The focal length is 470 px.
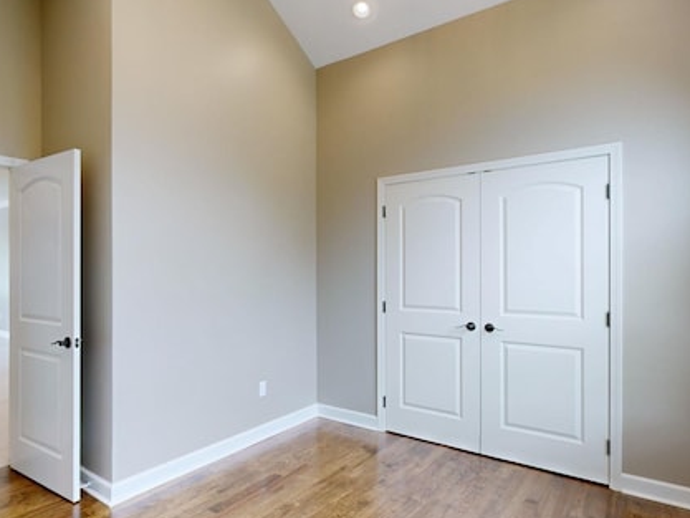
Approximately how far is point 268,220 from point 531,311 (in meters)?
2.08

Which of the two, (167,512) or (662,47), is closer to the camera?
(167,512)

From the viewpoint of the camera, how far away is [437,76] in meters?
3.77

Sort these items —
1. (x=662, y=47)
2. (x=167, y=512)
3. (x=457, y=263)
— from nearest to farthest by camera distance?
(x=167, y=512), (x=662, y=47), (x=457, y=263)

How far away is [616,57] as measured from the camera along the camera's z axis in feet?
10.3

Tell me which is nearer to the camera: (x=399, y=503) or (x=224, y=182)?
(x=399, y=503)

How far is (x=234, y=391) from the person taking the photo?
347cm

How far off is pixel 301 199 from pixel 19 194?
86.1 inches

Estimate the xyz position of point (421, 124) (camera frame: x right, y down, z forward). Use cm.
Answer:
(58, -106, 383)

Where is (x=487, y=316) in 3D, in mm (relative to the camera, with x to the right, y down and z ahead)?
(1019, 424, 3543)

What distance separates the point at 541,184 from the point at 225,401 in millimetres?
2691

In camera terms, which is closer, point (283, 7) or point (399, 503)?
point (399, 503)

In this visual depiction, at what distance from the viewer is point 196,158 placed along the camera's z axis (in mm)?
3182

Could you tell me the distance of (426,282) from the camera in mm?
3816

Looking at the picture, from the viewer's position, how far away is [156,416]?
286 cm

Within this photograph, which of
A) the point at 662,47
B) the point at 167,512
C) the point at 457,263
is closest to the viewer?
the point at 167,512

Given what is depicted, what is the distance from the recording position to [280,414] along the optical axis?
392 centimetres

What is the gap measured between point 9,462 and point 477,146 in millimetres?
4001

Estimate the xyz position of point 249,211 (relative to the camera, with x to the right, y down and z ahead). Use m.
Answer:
(-0.76, -0.38, 3.66)

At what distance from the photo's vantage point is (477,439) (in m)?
3.56

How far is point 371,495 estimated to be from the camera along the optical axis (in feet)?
9.33

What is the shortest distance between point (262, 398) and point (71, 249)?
1.88 meters

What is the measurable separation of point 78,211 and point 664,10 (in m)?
3.61
